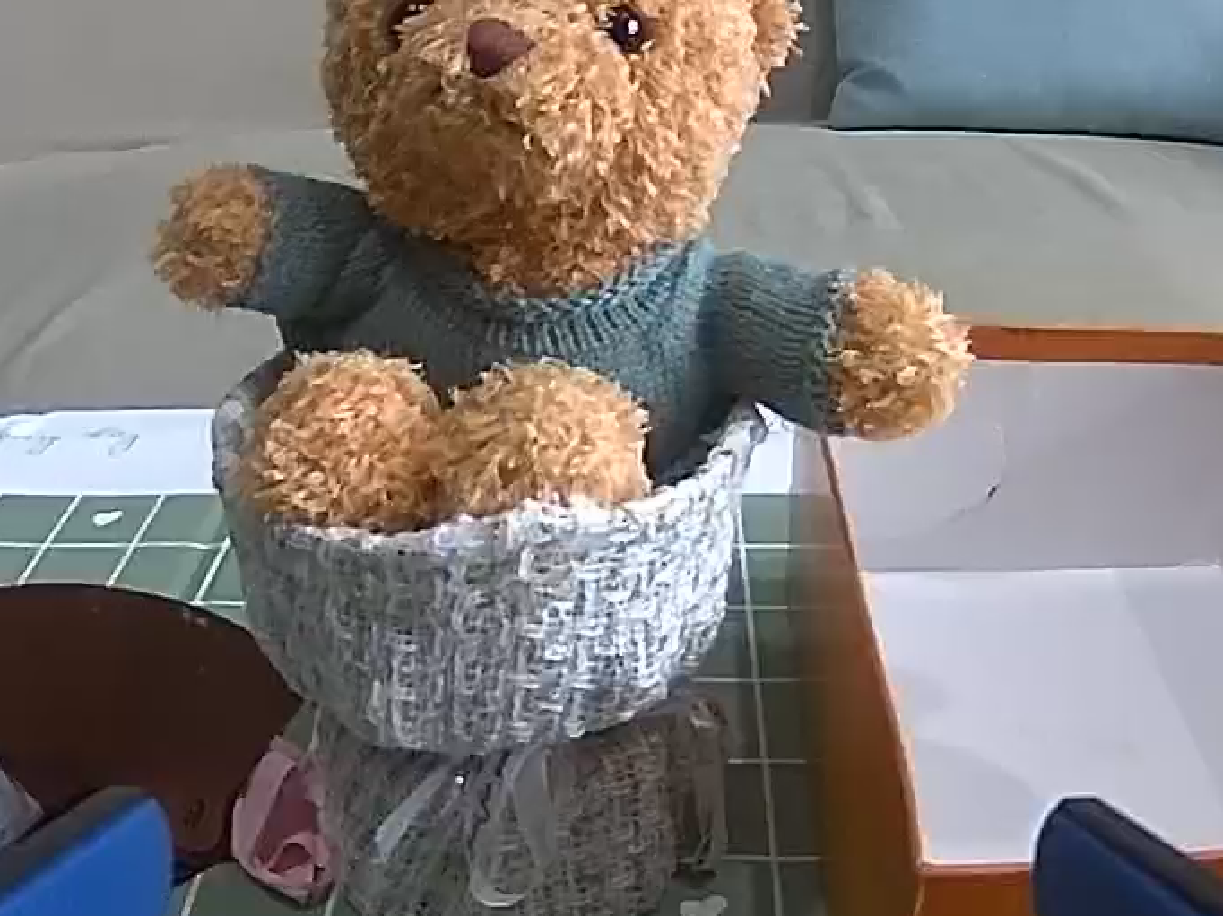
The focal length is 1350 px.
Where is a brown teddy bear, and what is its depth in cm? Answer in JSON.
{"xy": [553, 52], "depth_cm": 28.4}
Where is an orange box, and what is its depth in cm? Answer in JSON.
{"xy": [1161, 578], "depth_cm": 54.4}
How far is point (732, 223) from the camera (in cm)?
93.7
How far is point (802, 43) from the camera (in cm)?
126.5
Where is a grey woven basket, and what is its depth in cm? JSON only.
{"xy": [533, 626], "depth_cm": 30.5}
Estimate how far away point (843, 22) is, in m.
1.197
